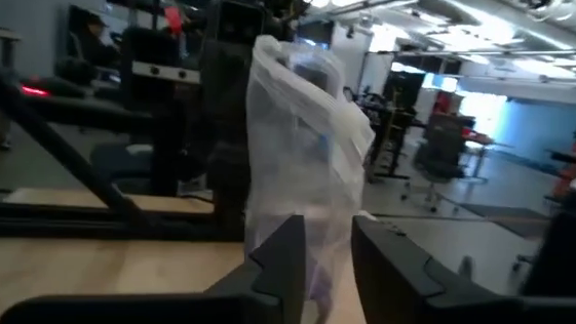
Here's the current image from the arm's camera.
- What's farther from the viewpoint: the surface at (200, 203) or the surface at (457, 88)? Reply in plain English.
- Of the surface at (200, 203) and the surface at (457, 88), the one with the larger depth is the surface at (457, 88).
- How much distance separates the camera from the surface at (40, 241) (m)? Reply in plain English.
- Seen from the camera, the surface at (40, 241) lies at a depth of 0.47 m.
- Depth check: which is nearer the camera, the surface at (389, 161) or the surface at (447, 69)? Reply in plain English.
- Between the surface at (389, 161) and the surface at (447, 69), the lens is nearest to the surface at (389, 161).
- Based on this photo, what's the distance between the surface at (457, 88) and the surface at (470, 45) (m)? Reply in plain English.
- A string stretched from the surface at (457, 88) to the surface at (470, 45) would measure 0.68 m.
- Looking at this photo, what's the depth of the surface at (362, 32) (m)? Reply in plain English.
- Relative to the camera, the surface at (362, 32) sits at a depth of 5.40 m.
- Tell me the distance between the camera and the surface at (470, 45). (Unit: m) Reply in plain English.
- The surface at (470, 45) is at a depth of 5.15 m.
- How far from the surface at (200, 203) is the surface at (40, 241) (m)? Reply in plain English.
- A string stretched from the surface at (40, 241) to the surface at (200, 203) would measure 0.27 m.
